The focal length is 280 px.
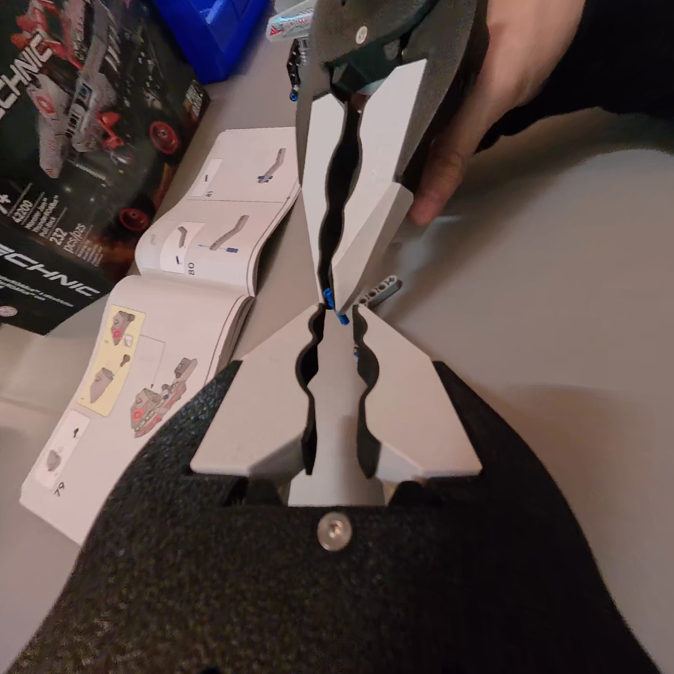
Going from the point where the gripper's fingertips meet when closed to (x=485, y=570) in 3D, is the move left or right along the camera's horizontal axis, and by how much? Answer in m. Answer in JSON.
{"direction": "right", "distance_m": 0.024}

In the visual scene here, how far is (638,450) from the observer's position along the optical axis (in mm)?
135

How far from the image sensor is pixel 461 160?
0.427ft

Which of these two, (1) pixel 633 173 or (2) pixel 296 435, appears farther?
(1) pixel 633 173

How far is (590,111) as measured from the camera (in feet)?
0.678

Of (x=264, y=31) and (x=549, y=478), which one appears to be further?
(x=264, y=31)

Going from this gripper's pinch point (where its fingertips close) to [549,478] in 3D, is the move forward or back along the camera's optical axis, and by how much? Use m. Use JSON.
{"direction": "back", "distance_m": 0.090}

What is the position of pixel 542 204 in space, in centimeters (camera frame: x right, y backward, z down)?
(13.9, -19.1, -8.9)

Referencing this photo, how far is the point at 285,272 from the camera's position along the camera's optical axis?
0.744 ft

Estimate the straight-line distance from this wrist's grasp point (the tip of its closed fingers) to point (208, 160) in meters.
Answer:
0.270

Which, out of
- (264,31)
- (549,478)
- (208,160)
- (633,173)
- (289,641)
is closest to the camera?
(289,641)

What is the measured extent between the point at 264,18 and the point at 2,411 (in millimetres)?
559

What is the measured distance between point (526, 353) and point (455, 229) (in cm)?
9.8

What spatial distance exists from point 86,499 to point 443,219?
0.323 meters

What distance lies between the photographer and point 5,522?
21.0cm

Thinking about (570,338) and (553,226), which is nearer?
(570,338)

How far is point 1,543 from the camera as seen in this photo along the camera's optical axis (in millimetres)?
204

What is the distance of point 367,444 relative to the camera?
7.2cm

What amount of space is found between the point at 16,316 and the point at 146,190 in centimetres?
16.1

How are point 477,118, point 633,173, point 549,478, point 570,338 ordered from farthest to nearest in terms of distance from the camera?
1. point 633,173
2. point 570,338
3. point 477,118
4. point 549,478

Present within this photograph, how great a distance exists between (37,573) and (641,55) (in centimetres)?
45.6

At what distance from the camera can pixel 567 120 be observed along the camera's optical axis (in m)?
0.209

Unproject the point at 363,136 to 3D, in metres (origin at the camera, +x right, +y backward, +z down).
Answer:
(0.011, -0.120, -0.085)

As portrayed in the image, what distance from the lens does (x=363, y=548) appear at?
1.89 inches

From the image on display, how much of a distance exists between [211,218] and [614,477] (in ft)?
1.064

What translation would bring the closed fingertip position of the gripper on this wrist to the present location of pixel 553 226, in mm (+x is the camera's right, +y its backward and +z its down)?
(141, -32, -58)

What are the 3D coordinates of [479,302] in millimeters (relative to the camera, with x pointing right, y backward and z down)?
(90, -179, -22)
